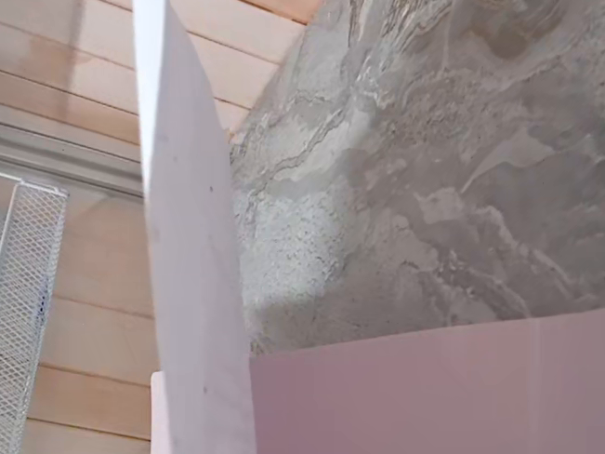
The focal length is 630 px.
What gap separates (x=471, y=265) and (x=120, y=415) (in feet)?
1.732

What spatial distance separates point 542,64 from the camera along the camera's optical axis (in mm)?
208

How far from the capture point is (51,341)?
62.8cm

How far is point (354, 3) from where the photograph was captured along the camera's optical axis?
363 mm

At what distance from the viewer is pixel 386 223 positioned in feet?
0.882

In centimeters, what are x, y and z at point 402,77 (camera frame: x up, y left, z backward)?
(5.8, -3.9, -28.9)

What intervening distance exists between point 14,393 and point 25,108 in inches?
10.95

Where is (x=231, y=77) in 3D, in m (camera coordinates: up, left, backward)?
(0.117, 0.067, -0.554)

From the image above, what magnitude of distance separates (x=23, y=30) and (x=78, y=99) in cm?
9.3

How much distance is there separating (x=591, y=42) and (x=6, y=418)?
514mm

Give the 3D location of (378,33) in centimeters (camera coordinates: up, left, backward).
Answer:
(8.4, -3.2, -32.4)

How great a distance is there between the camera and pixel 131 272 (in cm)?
69.1

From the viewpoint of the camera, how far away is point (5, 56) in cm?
55.6

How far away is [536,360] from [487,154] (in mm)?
71

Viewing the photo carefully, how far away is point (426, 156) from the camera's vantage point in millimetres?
254

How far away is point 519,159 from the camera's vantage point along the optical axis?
205 mm

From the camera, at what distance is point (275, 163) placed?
1.408 feet
